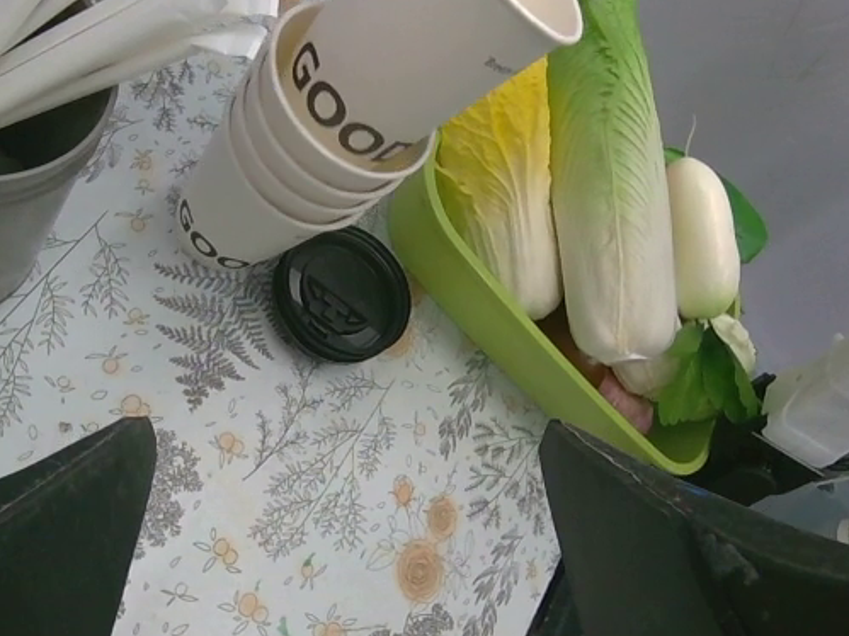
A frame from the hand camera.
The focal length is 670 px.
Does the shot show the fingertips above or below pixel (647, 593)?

above

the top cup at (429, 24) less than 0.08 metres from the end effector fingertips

no

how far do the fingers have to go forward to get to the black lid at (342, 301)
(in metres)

about 0.226 metres

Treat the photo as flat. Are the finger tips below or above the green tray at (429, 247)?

below

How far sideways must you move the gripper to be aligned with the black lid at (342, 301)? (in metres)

0.008 metres to the left

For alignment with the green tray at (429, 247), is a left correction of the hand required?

no

